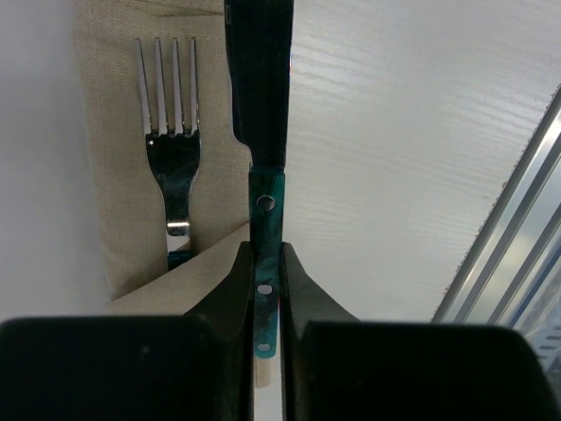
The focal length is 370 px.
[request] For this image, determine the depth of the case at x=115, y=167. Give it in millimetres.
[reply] roughly 162 millimetres
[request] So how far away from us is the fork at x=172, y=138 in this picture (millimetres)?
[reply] roughly 162 millimetres
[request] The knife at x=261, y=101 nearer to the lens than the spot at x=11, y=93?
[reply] yes
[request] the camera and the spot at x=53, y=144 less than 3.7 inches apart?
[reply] no
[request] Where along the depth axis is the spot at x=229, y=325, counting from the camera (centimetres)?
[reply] roughly 7.3 centimetres
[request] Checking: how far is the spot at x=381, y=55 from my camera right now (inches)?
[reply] roughly 7.1 inches
